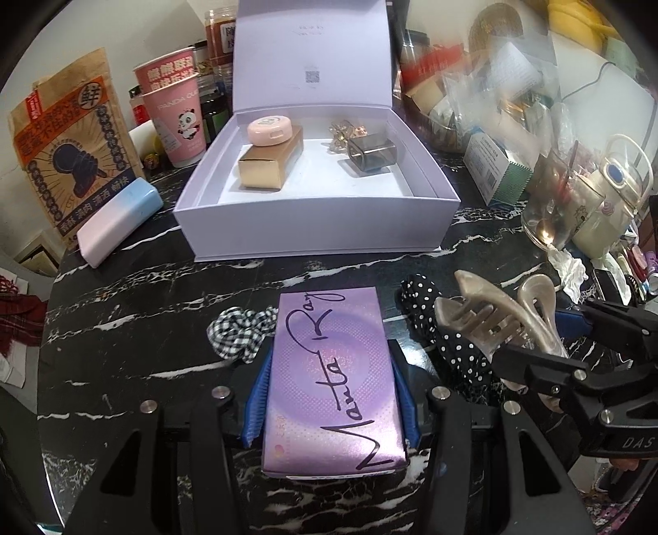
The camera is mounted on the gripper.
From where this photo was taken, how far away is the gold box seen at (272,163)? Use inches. 8.9
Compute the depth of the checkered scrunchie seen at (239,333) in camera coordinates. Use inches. 5.5
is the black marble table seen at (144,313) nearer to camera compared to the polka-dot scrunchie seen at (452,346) no
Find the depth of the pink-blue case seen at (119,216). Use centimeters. 20.4
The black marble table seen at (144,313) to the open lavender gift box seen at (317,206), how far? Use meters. 0.172
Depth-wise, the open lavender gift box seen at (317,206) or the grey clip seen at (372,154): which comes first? open lavender gift box
